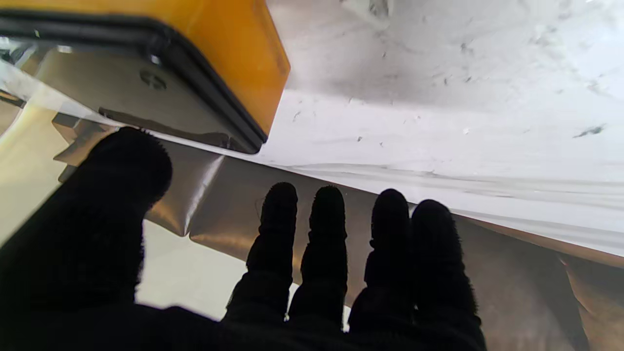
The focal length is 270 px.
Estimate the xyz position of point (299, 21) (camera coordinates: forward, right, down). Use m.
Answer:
(0.159, -0.006, -0.095)

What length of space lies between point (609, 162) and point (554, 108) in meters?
0.080

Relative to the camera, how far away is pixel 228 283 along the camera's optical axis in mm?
459

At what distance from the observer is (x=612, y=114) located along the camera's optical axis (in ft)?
0.486

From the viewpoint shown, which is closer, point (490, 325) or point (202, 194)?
point (490, 325)

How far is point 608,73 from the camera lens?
126mm

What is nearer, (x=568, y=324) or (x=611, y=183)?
(x=611, y=183)

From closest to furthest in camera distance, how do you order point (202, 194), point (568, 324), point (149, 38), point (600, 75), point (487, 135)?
point (149, 38), point (600, 75), point (487, 135), point (568, 324), point (202, 194)

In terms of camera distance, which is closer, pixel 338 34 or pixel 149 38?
pixel 149 38

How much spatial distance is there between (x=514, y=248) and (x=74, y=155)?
3.032ft

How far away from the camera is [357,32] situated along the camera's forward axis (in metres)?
0.153

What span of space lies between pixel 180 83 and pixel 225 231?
42.2 cm

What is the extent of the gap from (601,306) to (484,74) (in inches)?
17.13

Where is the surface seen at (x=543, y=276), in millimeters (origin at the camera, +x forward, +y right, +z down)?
(382, 341, 141)

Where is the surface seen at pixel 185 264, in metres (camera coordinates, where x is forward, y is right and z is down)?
(0.485, -0.225, 0.155)

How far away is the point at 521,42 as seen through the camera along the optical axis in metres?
0.127

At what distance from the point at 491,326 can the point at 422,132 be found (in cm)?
32.4

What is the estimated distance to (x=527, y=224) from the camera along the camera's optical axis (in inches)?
14.38

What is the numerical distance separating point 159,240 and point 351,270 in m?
0.370

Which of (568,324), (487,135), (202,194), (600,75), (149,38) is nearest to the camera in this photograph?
(149,38)

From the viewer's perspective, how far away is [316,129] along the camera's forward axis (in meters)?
0.295

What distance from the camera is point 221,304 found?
44.7 cm

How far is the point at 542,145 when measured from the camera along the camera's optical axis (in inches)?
7.69
